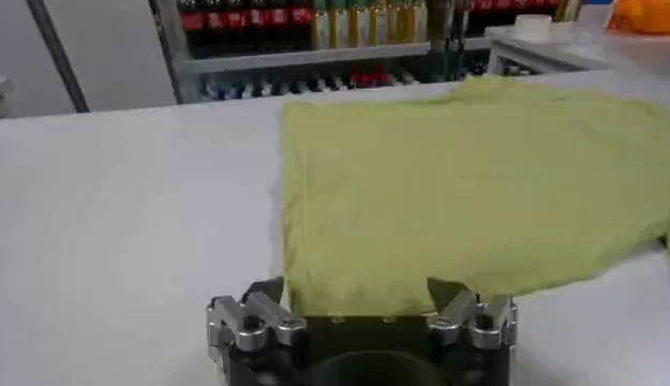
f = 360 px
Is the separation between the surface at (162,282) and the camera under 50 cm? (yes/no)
Yes.

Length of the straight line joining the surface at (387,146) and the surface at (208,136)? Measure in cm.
25

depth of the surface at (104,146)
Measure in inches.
19

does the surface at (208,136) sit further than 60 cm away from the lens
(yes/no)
No.

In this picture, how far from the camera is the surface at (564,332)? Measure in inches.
9

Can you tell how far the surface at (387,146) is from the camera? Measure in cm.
44

